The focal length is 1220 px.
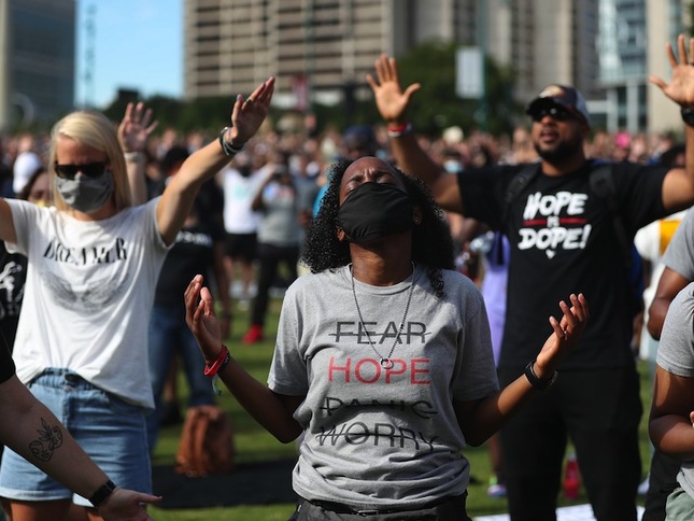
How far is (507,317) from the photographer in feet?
17.6

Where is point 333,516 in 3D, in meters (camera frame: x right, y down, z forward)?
(-0.04, 0.72, 3.44)

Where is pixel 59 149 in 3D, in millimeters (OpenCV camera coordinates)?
(-1127, -437, 4795)

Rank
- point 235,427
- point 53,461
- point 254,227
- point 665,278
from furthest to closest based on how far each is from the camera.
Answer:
point 254,227, point 235,427, point 665,278, point 53,461

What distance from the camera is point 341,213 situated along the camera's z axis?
3.58 metres

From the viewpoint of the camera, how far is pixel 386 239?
355 centimetres

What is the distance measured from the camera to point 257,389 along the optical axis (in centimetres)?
364

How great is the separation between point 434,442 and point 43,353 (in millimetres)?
1797

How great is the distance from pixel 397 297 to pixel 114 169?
169cm

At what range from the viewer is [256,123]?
4612mm

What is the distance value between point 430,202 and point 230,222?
13.1m

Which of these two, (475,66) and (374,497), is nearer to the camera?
(374,497)

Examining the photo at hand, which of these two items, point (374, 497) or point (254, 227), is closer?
point (374, 497)

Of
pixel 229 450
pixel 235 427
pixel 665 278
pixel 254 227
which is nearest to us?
pixel 665 278

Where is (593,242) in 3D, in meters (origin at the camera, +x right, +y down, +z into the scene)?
(1.05, -0.08, 5.19)

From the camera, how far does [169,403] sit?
9817 millimetres

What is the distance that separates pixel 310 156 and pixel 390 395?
1774 cm

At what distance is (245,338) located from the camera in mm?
14159

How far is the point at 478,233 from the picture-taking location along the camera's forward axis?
7950 millimetres

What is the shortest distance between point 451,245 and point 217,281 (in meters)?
6.05

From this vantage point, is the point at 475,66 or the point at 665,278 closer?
the point at 665,278

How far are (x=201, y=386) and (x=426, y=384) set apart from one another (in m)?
5.41

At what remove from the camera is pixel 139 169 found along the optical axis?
5.50m
